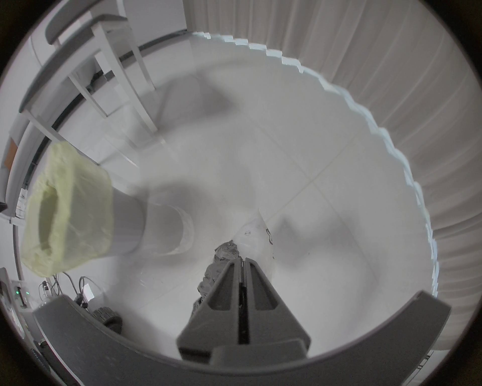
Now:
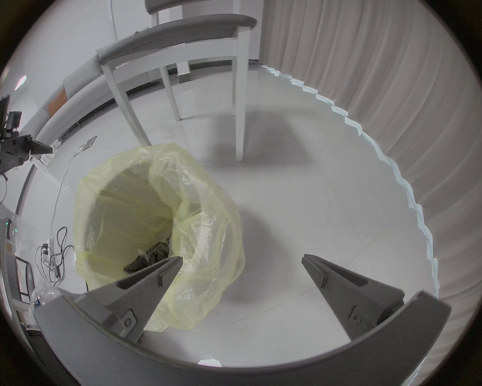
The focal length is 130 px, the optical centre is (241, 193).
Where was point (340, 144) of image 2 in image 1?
[270, 82]
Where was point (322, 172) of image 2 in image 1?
[246, 113]
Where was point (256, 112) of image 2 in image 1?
[174, 80]
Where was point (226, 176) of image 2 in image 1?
[145, 151]
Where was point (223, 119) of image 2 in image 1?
[142, 99]
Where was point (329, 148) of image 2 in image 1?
[256, 88]
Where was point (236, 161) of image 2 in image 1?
[152, 132]
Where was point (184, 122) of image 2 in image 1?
[110, 116]
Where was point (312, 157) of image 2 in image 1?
[233, 102]
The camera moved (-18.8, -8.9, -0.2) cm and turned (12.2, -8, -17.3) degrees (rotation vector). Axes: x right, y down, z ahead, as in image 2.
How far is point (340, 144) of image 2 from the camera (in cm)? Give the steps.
Match in image 1: (270, 82)
Lens distortion: too large to triangulate
Estimated depth ≈ 60.4 cm
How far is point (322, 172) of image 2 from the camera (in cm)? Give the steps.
Match in image 1: (246, 113)
Lens distortion: too large to triangulate
Estimated depth ≈ 49.4 cm
